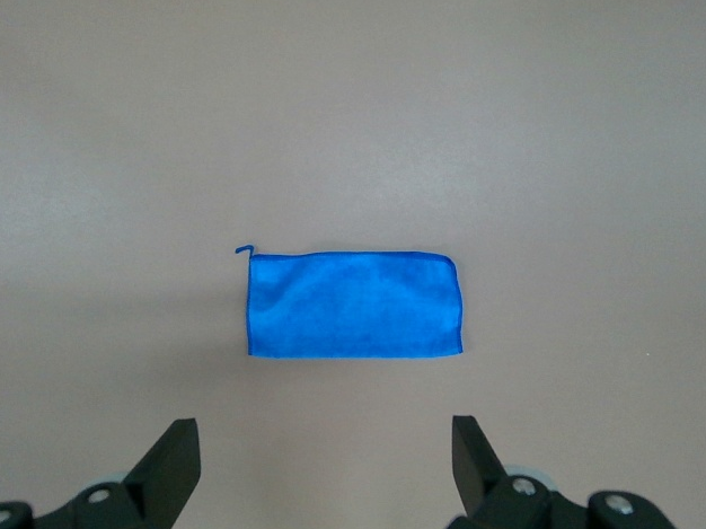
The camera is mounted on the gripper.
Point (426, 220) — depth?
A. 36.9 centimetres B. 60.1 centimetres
B. 60.1 centimetres
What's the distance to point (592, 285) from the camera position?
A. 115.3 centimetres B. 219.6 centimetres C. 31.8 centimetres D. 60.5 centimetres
D. 60.5 centimetres
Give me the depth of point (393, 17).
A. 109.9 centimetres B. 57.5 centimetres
B. 57.5 centimetres
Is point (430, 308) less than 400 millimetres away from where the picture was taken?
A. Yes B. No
B. No
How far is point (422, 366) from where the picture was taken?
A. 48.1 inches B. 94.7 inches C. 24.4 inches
C. 24.4 inches
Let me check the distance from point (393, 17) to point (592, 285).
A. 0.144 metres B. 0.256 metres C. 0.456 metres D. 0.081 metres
C. 0.456 metres
